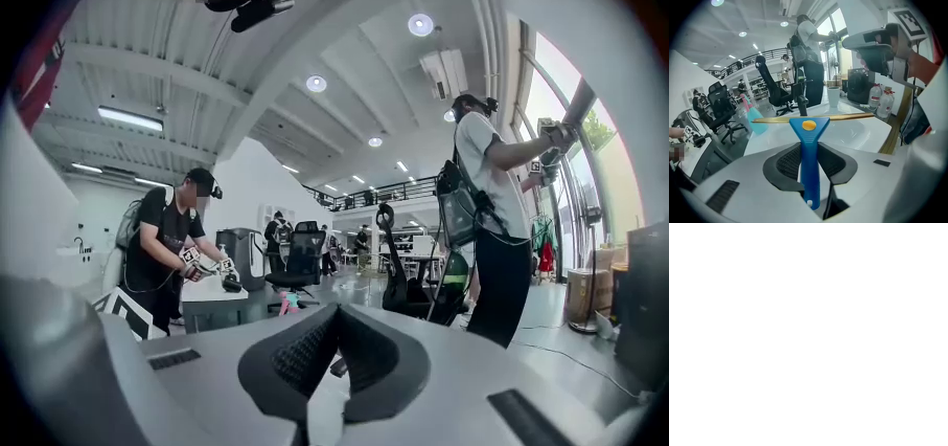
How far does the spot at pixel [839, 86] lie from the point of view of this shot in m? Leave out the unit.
2.71
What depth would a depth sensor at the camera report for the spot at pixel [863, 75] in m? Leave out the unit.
1.16
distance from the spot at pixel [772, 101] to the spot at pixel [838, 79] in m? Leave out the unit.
2.83
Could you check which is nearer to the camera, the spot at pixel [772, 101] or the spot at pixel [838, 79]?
spot at pixel [772, 101]
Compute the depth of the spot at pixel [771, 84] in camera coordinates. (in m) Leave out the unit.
0.91
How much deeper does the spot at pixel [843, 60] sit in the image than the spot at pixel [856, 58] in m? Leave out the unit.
0.78
